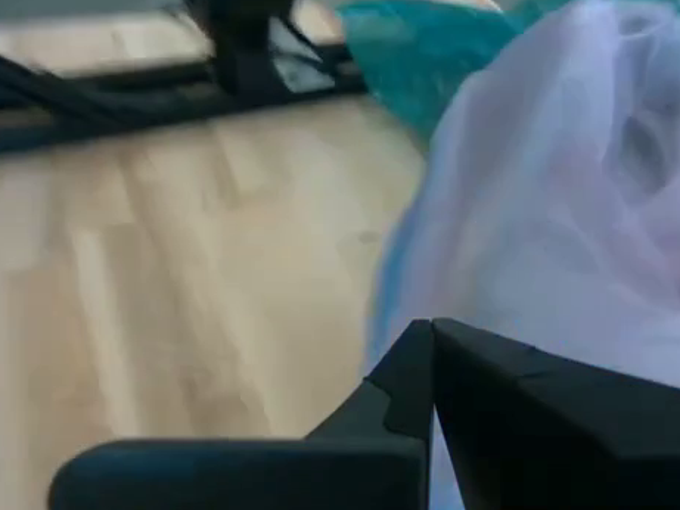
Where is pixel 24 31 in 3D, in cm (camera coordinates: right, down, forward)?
(-32.1, -22.8, 51.5)

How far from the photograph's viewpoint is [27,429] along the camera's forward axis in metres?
0.302

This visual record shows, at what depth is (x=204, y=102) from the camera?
46.0cm

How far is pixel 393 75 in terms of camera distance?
459 millimetres

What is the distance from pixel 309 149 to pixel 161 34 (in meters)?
0.229

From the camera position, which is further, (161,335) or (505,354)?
(161,335)

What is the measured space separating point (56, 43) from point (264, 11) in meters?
0.250

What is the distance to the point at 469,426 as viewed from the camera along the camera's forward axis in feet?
0.203

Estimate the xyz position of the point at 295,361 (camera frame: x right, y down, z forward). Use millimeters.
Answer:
(-30, 75, 340)

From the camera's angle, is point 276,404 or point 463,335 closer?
point 463,335

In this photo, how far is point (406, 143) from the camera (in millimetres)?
480

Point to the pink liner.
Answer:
(648, 208)

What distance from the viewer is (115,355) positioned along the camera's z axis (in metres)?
0.332

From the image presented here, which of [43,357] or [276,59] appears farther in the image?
[276,59]

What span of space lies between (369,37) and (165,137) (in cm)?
21.2

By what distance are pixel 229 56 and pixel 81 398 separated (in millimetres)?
301

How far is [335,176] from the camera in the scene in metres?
0.445

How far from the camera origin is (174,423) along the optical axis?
31.0cm
